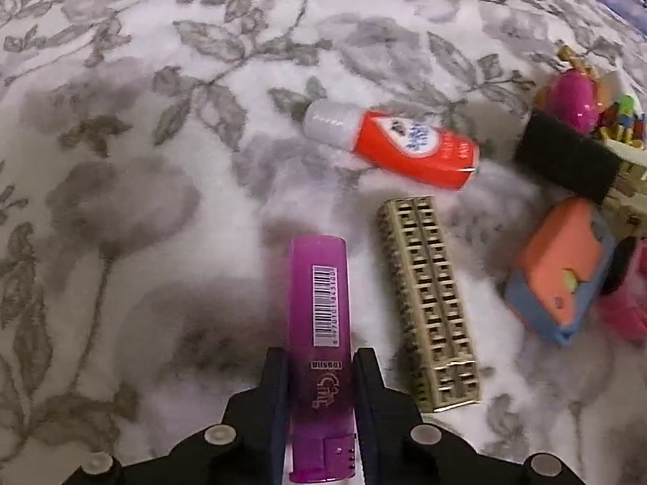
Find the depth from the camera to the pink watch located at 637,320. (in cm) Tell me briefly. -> 14.3 centimetres from the camera.
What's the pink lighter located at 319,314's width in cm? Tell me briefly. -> 1.8 centimetres, roughly.
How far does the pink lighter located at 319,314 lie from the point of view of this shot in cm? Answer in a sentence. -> I'd estimate 12.1 centimetres.
